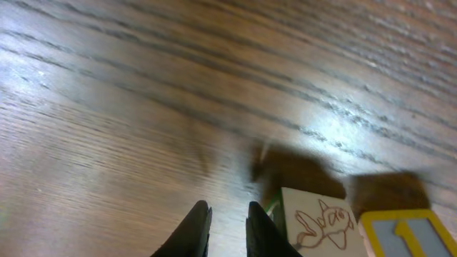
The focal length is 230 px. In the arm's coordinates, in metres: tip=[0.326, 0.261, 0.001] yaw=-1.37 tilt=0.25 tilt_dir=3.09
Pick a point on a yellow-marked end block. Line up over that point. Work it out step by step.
Yellow-marked end block: at (407, 232)
Where the gripper would land: (227, 192)
Error right in the picture ~ 0.075 m
Error up in the picture ~ -0.005 m
Picture right, in the arm's axes = (cos(yaw), sin(yaw)) = (cos(-1.37), sin(-1.37)) = (0.199, -0.980)
Picture up, in the arm's axes = (-sin(yaw), cos(yaw)) = (0.980, 0.199)
Move = error right * picture right + error up * picture up = 0.075 * (0.199, -0.980) + (-0.005) * (0.980, 0.199) = (0.010, -0.074) m
Target = tip + move = (0.326, 0.261) + (0.010, -0.074) = (0.336, 0.187) m
Length of the move = sqrt(0.010**2 + (-0.074)**2) = 0.075 m
Lined up already (within 0.02 m)? 0.075 >= 0.02, so no
